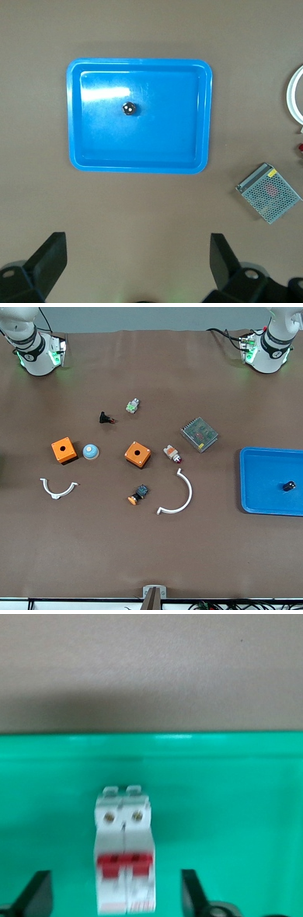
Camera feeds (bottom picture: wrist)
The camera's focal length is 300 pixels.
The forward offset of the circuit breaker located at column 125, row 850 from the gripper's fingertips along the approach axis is 1.1cm.
